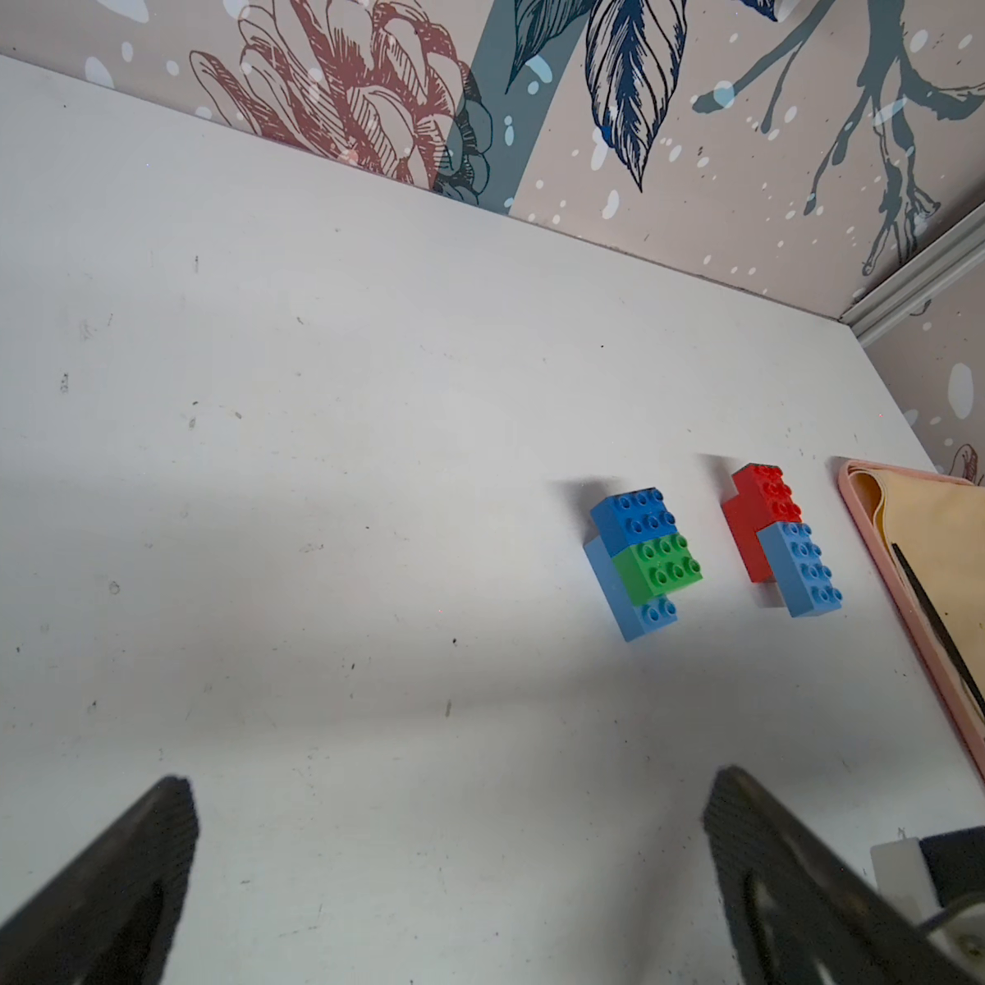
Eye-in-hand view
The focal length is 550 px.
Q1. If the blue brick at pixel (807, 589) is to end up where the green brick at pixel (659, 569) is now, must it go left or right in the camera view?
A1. Left

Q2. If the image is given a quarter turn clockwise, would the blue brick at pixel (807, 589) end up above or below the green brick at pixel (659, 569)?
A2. Below

